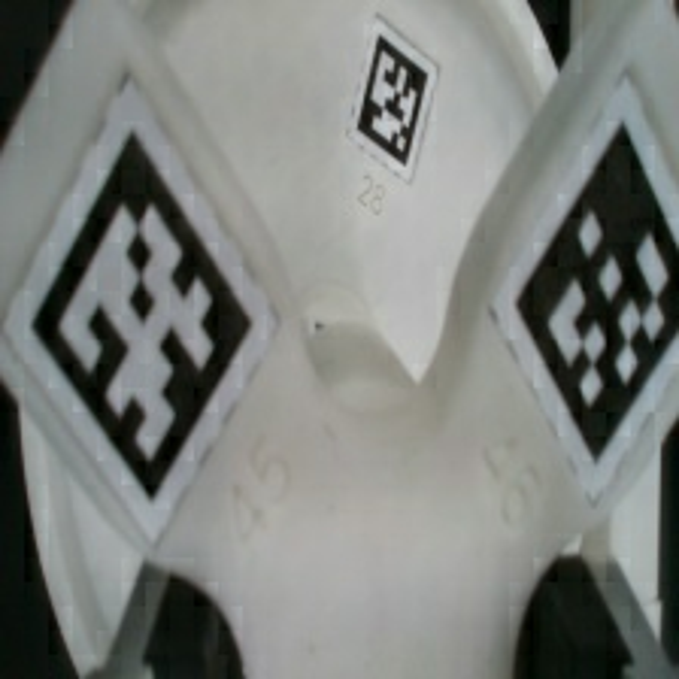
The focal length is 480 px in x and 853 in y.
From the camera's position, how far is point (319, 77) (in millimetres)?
174

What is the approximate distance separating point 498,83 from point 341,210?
0.218 ft

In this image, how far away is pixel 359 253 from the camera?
0.171 m

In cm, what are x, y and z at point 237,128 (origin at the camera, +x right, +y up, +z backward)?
(-3.8, 4.1, -17.0)

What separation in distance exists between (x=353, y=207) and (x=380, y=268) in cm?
1.6

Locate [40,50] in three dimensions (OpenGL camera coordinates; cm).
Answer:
(-10.2, 5.4, -16.1)

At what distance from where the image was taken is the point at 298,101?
173mm

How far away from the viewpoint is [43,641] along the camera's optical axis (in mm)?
177

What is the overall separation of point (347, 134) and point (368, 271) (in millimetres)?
29

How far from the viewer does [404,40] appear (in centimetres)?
17.8

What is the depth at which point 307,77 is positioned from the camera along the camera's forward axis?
0.568ft

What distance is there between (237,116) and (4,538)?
0.120 meters

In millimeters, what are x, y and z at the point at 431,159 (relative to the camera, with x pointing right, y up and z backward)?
(33, 38, -182)

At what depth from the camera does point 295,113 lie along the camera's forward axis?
0.565 ft

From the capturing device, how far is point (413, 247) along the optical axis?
0.589 feet

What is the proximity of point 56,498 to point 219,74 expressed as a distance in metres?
0.099

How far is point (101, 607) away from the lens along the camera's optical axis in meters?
0.172

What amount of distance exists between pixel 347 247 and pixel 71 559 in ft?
0.372
